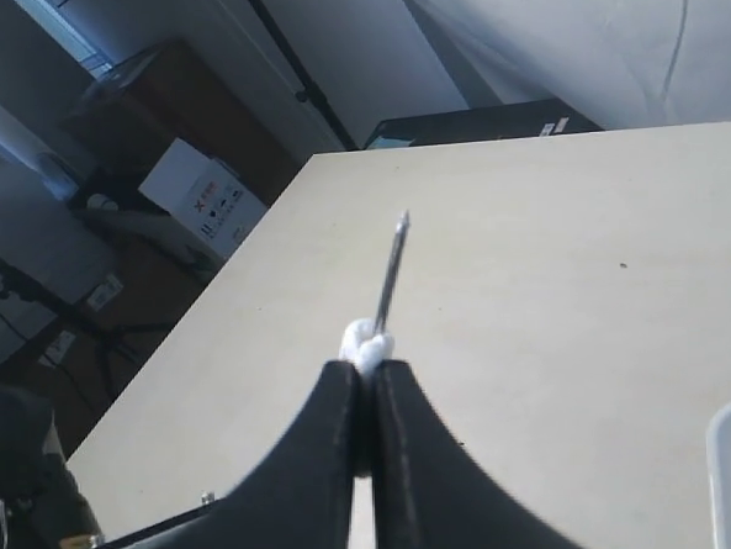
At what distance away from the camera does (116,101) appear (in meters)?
1.839

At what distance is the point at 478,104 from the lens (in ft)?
4.275

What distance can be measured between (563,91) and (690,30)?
0.241 meters

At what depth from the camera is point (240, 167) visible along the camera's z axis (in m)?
2.002

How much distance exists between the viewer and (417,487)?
0.076 m

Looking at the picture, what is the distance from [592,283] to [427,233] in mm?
241

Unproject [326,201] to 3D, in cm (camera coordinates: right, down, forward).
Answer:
(-6.3, -11.6, 95.8)

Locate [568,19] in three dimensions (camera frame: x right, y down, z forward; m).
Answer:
(0.262, -0.329, 0.770)

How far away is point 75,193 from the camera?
7.454 ft

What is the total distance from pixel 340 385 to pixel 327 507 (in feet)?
0.111

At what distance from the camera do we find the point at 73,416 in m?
1.732

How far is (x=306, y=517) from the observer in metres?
0.068

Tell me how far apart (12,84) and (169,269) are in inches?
39.55

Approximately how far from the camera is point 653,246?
0.536m

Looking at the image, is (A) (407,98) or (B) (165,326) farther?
(B) (165,326)

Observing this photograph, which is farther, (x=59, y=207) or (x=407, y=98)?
(x=59, y=207)

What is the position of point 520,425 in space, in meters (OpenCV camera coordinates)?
(0.125, 0.121, 0.498)

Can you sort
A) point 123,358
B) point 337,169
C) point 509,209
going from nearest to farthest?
point 509,209
point 337,169
point 123,358

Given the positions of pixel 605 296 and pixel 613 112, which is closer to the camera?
pixel 605 296

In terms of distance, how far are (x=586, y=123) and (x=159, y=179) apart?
1160mm

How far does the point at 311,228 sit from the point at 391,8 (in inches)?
22.72

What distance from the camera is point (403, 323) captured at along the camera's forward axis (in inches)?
26.06

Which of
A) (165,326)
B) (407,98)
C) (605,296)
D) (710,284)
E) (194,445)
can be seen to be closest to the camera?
(710,284)
